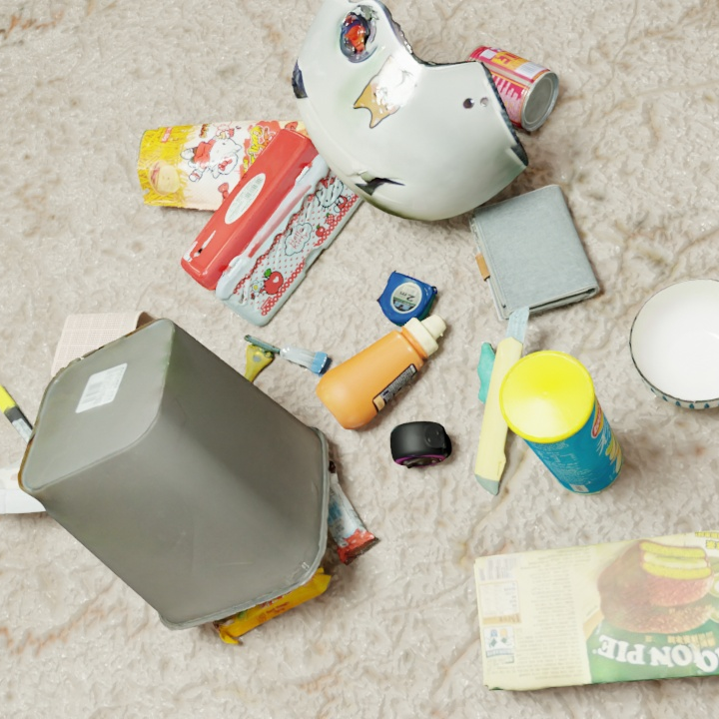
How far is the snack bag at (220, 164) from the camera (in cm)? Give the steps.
Edges: (141, 142), (305, 134)
Real size across the line of sight ≈ 19.6 cm
Size in pixels = sqrt((305 - 141)^2 + (142 - 134)^2) = 164 px
Focal length ≈ 920 px
Distance = focal length * real size / size in pixels = 920 * 19.6 / 164 = 110.0 cm
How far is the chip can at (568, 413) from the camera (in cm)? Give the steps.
Edges: (528, 354), (587, 494)
Real size across the line of sight ≈ 12.7 cm
Size in pixels = sqrt((587 - 528)^2 + (494 - 354)^2) = 152 px
Distance = focal length * real size / size in pixels = 920 * 12.7 / 152 = 76.9 cm
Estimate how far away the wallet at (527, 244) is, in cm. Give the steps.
Edges: (508, 199), (551, 309)
Real size across the line of sight ≈ 12.0 cm
Size in pixels = sqrt((551 - 508)^2 + (309 - 199)^2) = 118 px
Distance = focal length * real size / size in pixels = 920 * 12.0 / 118 = 93.6 cm
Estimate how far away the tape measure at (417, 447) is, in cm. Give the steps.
Edges: (389, 444), (452, 444)
Real size across the line of sight ≈ 6.1 cm
Size in pixels = 452 - 389 = 63 px
Distance = focal length * real size / size in pixels = 920 * 6.1 / 63 = 89.1 cm
